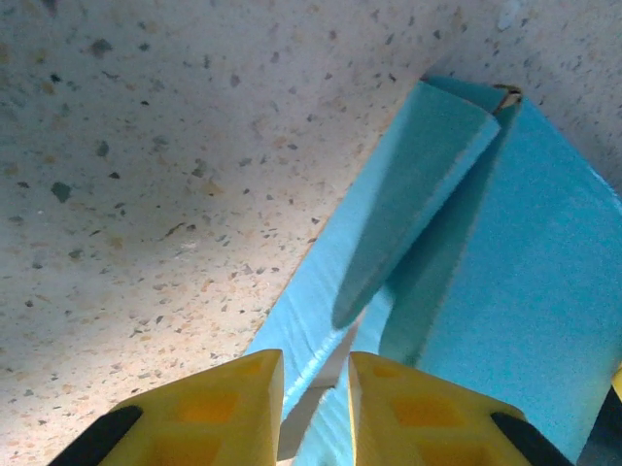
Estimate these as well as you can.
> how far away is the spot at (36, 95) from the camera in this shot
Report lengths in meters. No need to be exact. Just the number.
0.06
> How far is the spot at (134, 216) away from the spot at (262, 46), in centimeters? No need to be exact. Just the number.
5
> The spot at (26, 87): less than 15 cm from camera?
Yes.
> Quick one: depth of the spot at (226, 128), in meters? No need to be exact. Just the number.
0.08
